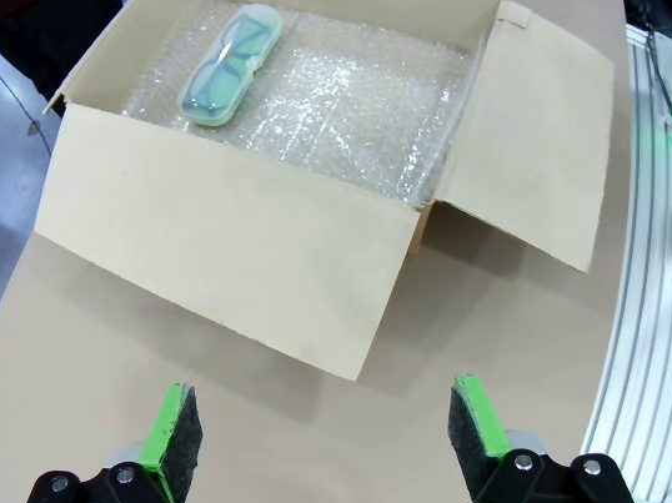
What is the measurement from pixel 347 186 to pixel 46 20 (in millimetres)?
877

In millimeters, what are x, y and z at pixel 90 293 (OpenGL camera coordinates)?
(-240, -40, -398)

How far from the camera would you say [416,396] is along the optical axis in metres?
0.352

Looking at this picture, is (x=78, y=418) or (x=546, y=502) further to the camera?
(x=78, y=418)

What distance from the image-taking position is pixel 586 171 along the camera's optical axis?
1.047 ft

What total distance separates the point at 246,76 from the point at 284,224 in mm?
213

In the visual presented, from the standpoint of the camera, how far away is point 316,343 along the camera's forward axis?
31.5 cm

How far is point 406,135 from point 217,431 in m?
0.323

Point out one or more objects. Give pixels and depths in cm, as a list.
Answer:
- mint-green case [232, 61]: 44.6 cm

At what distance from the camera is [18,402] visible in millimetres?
363

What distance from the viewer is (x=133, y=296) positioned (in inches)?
15.52

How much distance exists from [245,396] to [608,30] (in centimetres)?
62.7

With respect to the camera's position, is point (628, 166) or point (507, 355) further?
point (628, 166)

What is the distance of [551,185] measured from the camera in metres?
0.311

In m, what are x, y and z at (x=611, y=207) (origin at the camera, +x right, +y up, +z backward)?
(0.278, 0.046, -0.398)

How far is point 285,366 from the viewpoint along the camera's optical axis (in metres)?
0.366

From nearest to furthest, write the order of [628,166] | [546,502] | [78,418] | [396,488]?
[546,502] < [396,488] < [78,418] < [628,166]

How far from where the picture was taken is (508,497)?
81 millimetres
